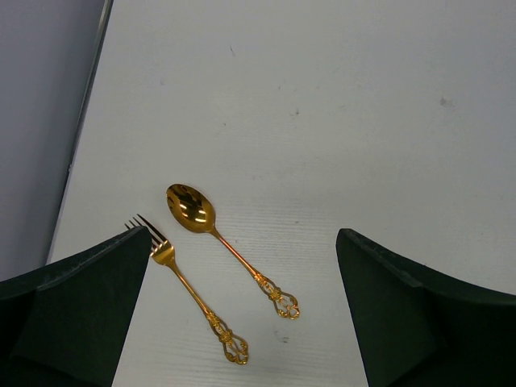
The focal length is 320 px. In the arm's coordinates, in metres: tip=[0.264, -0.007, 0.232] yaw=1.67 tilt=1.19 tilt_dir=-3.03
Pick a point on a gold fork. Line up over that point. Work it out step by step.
Gold fork: at (235, 346)
Where the gripper would land: (257, 272)
Offset right in the image ≈ -0.024 m
Offset up in the image ≈ -0.078 m
Image right, in the arm's axes = (cos(yaw), sin(yaw)) = (cos(1.67), sin(1.67)) = (-0.099, 0.995)
Image up, in the arm's axes = (-sin(yaw), cos(yaw)) = (-0.995, -0.099)
Move = offset right * image right + offset up * image up = -0.024 * (-0.099, 0.995) + (-0.078) * (-0.995, -0.099) = (0.080, -0.016) m
Target = tip + move = (0.264, -0.007) + (0.080, -0.016) = (0.344, -0.023) m
Distance to move = sqrt(0.080^2 + (-0.016)^2) = 0.082 m
Lined up to begin with (within 0.02 m)? 0.082 >= 0.02, so no
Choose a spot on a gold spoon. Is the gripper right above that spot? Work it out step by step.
Gold spoon: at (190, 207)
Where the gripper would land: (257, 272)
Offset right in the image ≈ -0.074 m
Offset up in the image ≈ 0.070 m
Image right, in the arm's axes = (cos(yaw), sin(yaw)) = (cos(1.67), sin(1.67)) = (-0.099, 0.995)
Image up, in the arm's axes = (-sin(yaw), cos(yaw)) = (-0.995, -0.099)
Move = offset right * image right + offset up * image up = -0.074 * (-0.099, 0.995) + 0.070 * (-0.995, -0.099) = (-0.062, -0.081) m
Target = tip + move = (0.264, -0.007) + (-0.062, -0.081) = (0.202, -0.088) m
Distance to move = sqrt((-0.062)^2 + (-0.081)^2) = 0.102 m
Lined up (within 0.02 m)? 0.102 >= 0.02, so no
